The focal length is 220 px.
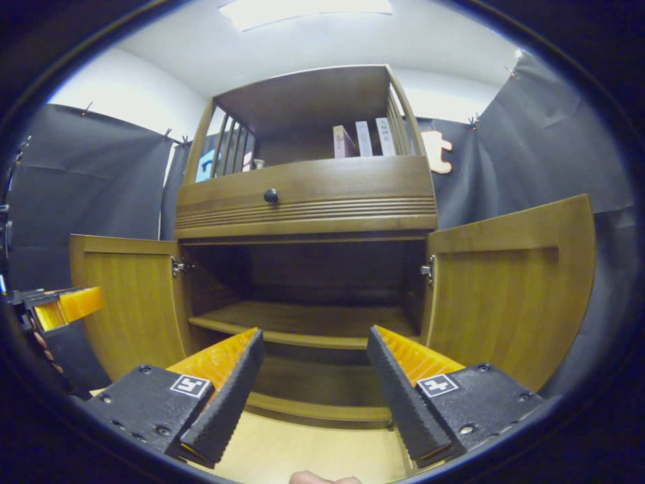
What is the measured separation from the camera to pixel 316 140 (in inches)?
29.86

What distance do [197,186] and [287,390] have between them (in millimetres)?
666

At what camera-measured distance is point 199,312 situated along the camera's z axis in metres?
0.453

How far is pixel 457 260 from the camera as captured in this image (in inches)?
9.45

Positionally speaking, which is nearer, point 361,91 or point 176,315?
point 176,315

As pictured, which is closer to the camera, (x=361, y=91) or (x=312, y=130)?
(x=361, y=91)

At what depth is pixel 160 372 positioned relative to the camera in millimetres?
56

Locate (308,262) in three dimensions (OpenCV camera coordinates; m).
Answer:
(-0.044, 0.071, 0.652)

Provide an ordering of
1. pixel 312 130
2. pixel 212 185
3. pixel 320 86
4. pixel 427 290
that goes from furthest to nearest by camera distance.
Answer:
pixel 312 130
pixel 320 86
pixel 212 185
pixel 427 290

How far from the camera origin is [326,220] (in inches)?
13.71

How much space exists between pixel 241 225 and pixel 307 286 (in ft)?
1.114

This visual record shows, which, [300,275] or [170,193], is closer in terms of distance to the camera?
[300,275]

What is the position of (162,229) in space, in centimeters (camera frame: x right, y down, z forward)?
(-79.5, -7.7, 86.6)

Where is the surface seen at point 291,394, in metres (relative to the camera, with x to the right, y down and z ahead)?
(-0.082, 0.494, 0.467)

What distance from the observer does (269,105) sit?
62.3cm

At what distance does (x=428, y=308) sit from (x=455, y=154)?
98.4 cm

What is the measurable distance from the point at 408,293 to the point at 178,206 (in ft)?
1.975

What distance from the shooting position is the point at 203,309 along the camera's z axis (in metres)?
0.470

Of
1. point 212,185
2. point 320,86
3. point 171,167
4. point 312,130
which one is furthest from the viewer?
point 171,167

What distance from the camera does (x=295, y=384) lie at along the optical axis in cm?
52.4

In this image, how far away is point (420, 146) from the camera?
1.162 ft

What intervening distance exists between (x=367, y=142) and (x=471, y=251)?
543 mm

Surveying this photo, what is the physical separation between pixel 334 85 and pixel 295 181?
48.6 cm
